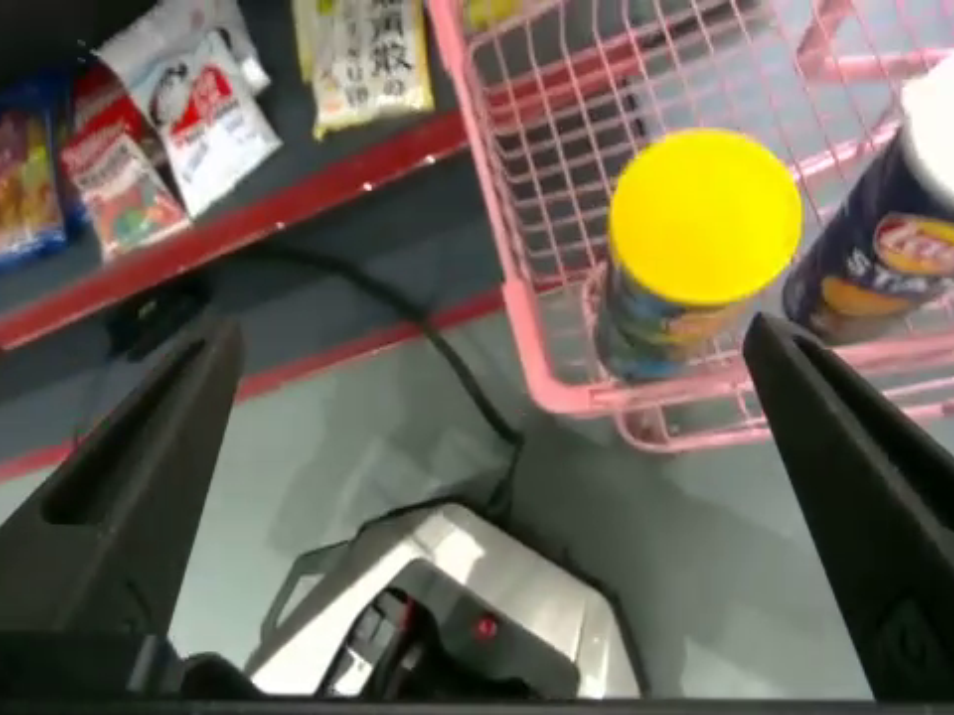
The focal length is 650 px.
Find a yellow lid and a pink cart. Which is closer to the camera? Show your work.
Yellow lid: at (706, 205), depth ≈ 24.5 cm
Pink cart: at (591, 76), depth ≈ 59.3 cm
Depths: 24.5 < 59.3
Closer: yellow lid
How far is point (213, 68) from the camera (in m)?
0.682
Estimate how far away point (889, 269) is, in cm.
29.1
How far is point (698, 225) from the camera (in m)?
0.244
